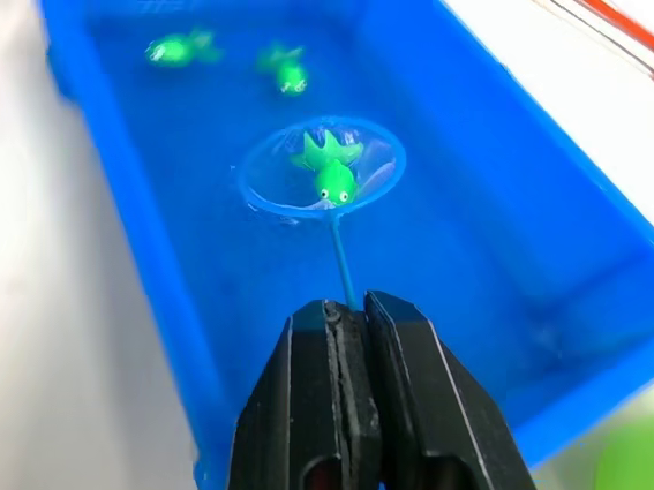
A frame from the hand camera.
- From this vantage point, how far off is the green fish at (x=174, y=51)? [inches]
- 9.3 in
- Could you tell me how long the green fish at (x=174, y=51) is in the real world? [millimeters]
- 38 mm
